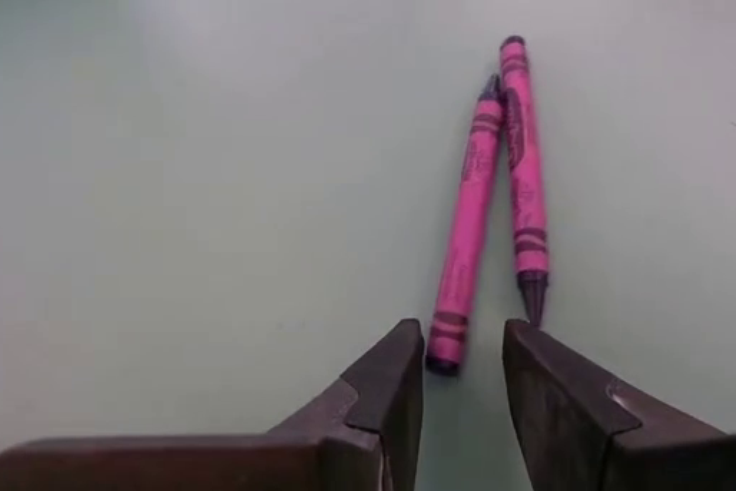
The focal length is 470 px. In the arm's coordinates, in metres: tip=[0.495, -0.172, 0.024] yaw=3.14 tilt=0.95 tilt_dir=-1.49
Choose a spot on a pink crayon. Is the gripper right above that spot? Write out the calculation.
Pink crayon: pixel (480, 162)
Where the gripper would land: (462, 342)
Offset right in the image ~ 0.008 m
Offset up in the image ~ 0.048 m
Image right, in the arm's axes = (cos(yaw), sin(yaw)) = (cos(3.14), sin(3.14)) = (-1.000, 0.002)
Image up, in the arm's axes = (-sin(yaw), cos(yaw)) = (-0.002, -1.000)
Move = offset right * image right + offset up * image up = 0.008 * (-1.000, 0.002) + 0.048 * (-0.002, -1.000) = (-0.008, -0.048) m
New position = tip + move = (0.495, -0.172) + (-0.008, -0.048) = (0.487, -0.220) m
Length of the move = sqrt((-0.008)**2 + (-0.048)**2) = 0.049 m
Lined up (within 0.02 m)? 0.049 >= 0.02, so no
